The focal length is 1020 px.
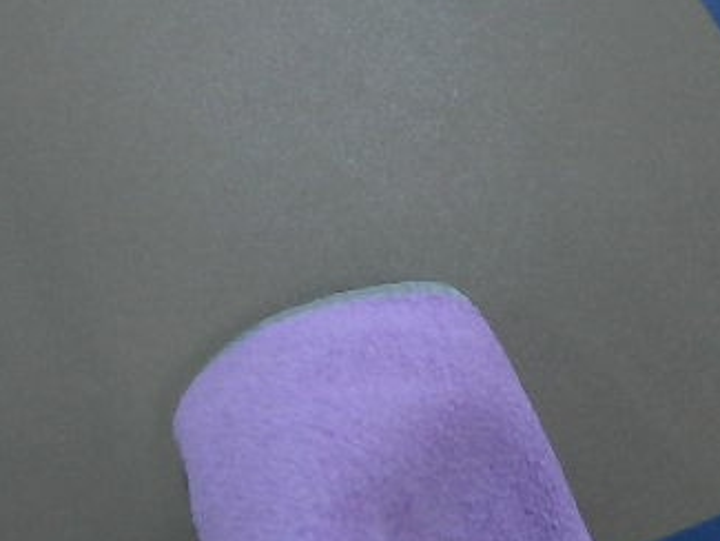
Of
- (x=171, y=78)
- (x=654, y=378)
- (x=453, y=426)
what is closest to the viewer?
(x=453, y=426)

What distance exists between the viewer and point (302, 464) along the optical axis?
0.188 meters

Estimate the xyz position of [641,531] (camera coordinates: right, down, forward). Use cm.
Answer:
(6.4, 6.0, 24.3)

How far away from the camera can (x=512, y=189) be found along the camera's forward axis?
270 mm

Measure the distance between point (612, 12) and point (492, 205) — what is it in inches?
2.54

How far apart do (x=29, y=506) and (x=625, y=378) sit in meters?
0.149

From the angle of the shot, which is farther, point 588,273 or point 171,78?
point 171,78

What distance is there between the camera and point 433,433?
211 mm

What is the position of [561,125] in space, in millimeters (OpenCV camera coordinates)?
(52, -38, 274)

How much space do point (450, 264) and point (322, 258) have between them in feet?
0.108

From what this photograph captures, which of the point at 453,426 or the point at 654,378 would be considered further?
the point at 654,378

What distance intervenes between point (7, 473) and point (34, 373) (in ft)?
0.085

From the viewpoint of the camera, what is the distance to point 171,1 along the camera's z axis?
0.952ft

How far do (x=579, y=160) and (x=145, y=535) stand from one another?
14.5 centimetres

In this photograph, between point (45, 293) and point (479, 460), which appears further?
point (45, 293)

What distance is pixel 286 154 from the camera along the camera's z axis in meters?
0.275

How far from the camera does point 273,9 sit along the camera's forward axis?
288 millimetres

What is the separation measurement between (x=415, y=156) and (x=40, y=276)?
104mm

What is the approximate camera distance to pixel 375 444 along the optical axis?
19.6cm

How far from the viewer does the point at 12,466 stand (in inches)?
9.90

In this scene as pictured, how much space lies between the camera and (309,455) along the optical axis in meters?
0.190

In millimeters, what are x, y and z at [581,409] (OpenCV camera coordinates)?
(53, 33, 252)

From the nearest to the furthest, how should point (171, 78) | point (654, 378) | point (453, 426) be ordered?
point (453, 426), point (654, 378), point (171, 78)
